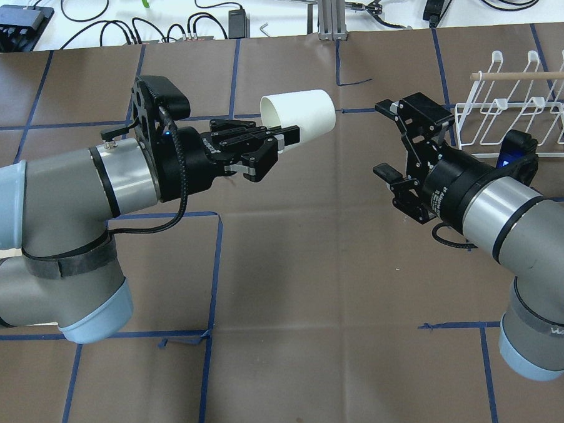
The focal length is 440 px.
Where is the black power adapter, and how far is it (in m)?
(237, 20), 1.214 m
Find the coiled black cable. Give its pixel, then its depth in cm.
(504, 0), 120.8 cm
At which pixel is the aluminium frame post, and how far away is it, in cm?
(331, 24), 102.6 cm
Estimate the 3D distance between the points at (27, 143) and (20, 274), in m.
0.71
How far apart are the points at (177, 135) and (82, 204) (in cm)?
11.5
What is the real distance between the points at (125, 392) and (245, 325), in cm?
23.1
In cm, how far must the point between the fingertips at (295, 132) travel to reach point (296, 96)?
5.8
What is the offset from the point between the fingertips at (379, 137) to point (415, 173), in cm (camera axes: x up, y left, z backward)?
-5.1, -3.5, 5.3
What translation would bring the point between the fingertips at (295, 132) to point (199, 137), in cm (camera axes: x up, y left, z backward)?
-2.1, 9.6, 8.9
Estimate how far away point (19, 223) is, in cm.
39.2
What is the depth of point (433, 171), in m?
0.45
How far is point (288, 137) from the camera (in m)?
0.54
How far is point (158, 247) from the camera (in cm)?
87.0
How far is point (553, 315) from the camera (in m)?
0.39
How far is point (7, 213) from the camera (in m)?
0.39
